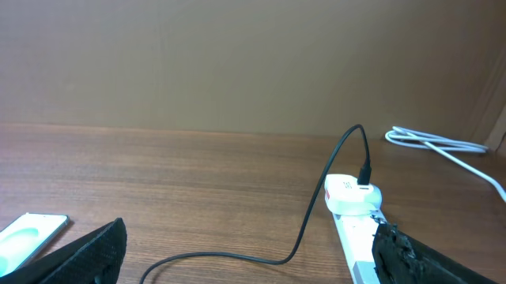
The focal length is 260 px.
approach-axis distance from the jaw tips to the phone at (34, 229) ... 18 cm
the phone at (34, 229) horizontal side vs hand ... left
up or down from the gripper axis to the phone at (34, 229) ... down
